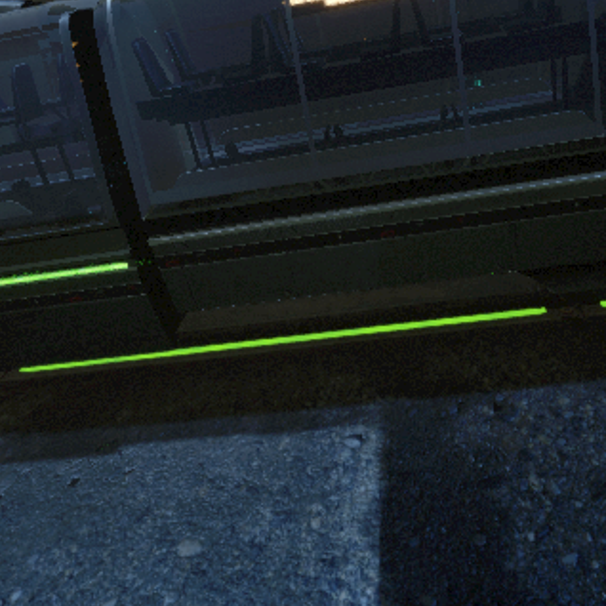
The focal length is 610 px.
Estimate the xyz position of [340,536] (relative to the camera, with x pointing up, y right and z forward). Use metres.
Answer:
(-2.52, 0.44, 7.05)

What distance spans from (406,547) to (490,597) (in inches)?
38.7

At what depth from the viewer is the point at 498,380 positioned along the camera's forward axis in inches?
341

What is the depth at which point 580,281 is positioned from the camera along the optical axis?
8.12m

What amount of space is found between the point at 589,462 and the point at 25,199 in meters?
9.25

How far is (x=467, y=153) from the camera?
6867mm

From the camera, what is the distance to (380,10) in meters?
22.1

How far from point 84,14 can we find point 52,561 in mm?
6733

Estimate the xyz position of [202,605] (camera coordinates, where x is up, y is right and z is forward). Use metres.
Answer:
(-3.04, -1.00, 6.74)

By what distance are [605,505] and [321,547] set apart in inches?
120

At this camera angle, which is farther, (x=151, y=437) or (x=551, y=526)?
(x=151, y=437)

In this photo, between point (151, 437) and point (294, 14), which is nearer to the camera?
point (294, 14)

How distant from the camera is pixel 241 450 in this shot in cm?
863

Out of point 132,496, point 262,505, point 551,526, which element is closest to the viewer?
point 551,526

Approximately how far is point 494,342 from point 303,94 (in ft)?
16.2

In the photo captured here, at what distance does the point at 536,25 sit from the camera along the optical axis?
21.8ft

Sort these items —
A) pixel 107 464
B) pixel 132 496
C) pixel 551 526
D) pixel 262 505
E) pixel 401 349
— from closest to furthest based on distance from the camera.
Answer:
pixel 551 526 → pixel 262 505 → pixel 132 496 → pixel 107 464 → pixel 401 349

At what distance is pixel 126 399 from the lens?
33.9ft

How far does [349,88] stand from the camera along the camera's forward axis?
7.77 metres

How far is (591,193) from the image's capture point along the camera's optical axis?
7.05 m

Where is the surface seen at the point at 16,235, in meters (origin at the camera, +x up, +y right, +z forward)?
(0.98, -3.89, 8.52)

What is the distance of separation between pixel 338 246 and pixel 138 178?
314cm

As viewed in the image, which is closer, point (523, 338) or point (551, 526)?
point (551, 526)
